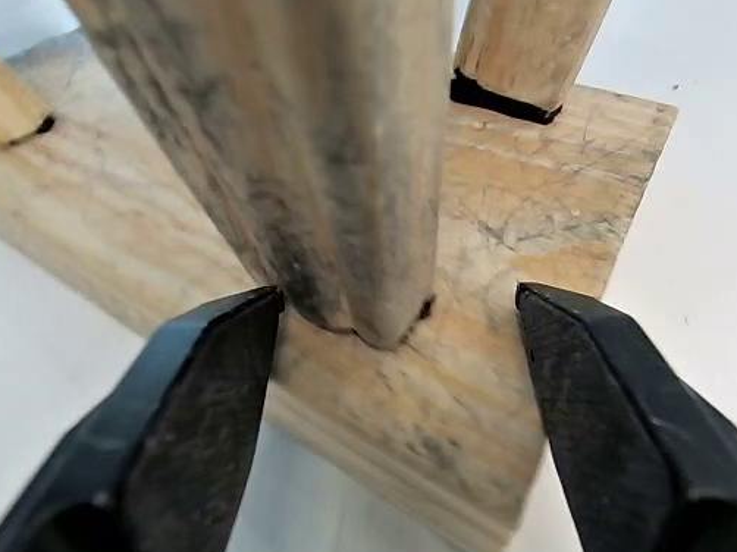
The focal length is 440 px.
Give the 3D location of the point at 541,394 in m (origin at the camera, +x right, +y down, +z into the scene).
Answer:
(0.031, 0.021, 0.079)

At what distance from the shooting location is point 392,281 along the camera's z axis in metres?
0.076

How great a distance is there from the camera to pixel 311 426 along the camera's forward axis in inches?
3.93

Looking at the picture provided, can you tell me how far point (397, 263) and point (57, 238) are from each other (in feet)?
0.383

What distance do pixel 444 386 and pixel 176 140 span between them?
0.066 metres

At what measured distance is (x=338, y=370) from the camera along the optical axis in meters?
0.097

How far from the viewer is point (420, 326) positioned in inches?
3.79

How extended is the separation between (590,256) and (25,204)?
6.69 inches

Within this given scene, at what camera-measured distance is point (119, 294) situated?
0.409 feet

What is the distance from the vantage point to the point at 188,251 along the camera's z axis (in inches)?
4.83

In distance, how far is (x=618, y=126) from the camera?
0.136 metres

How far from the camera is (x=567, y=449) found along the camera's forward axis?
0.069 m

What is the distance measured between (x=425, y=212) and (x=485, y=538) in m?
0.064

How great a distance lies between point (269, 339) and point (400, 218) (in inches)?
1.49

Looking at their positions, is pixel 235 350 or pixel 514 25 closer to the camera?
pixel 235 350

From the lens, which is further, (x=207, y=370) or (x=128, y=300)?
(x=128, y=300)

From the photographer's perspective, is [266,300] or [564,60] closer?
[266,300]

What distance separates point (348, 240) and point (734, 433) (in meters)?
0.057

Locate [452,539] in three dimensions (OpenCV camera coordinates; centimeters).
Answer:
(1.8, 5.6, 9.3)

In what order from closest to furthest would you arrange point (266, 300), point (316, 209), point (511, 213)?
point (316, 209) → point (266, 300) → point (511, 213)

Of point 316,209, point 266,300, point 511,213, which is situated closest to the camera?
point 316,209

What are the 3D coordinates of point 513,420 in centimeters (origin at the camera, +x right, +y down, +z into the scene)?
(2.8, 2.8, 8.4)

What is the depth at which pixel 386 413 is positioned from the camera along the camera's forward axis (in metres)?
0.091
